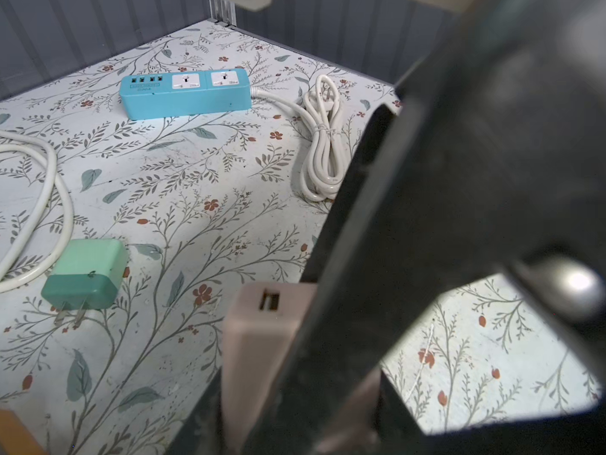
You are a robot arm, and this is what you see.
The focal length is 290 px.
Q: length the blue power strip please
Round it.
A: 15 cm.
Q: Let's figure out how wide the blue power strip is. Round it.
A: 6 cm.
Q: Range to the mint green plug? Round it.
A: 20 cm.
